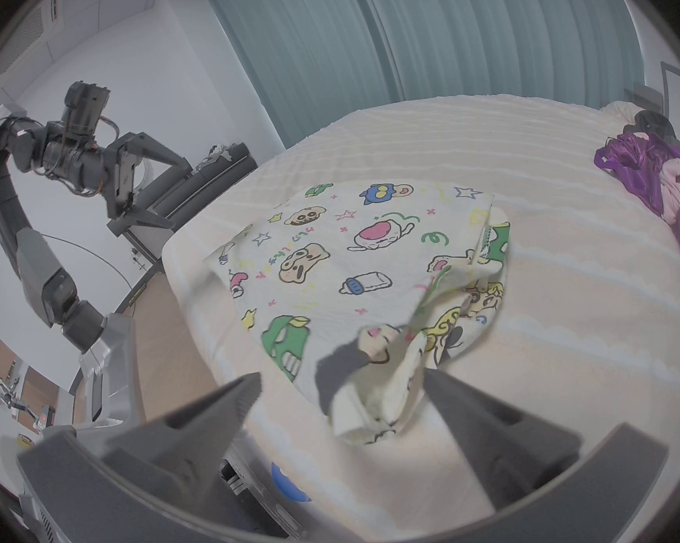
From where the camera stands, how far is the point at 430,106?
672 mm

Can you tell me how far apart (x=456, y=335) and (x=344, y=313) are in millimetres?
70

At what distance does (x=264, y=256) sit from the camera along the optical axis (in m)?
0.209

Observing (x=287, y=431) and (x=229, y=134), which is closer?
(x=287, y=431)

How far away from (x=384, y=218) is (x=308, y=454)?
0.201 metres

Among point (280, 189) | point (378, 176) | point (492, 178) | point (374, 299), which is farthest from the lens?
point (280, 189)

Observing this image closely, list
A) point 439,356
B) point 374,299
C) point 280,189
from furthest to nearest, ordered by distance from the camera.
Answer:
point 280,189 → point 374,299 → point 439,356

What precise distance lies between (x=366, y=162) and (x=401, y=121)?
0.373 meters

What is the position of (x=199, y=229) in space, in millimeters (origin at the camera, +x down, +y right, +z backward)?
(-124, -417, -523)

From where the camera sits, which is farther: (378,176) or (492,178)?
(378,176)

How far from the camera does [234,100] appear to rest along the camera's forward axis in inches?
63.06

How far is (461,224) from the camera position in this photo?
0.152 metres

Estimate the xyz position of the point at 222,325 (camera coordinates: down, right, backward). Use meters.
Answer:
(0.064, -0.139, -0.214)

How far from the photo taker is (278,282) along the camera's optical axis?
17.6cm

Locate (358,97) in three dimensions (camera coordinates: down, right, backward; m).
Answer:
(-1.413, 0.160, -1.340)

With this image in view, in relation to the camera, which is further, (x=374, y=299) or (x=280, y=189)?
(x=280, y=189)

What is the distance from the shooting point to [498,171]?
0.228m

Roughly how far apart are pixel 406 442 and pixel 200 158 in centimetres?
277.0

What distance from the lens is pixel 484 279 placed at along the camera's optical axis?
126 millimetres

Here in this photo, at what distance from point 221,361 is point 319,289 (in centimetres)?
13.6

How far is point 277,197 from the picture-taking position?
1.402 ft

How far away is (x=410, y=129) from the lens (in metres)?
0.481

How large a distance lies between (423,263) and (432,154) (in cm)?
28.9
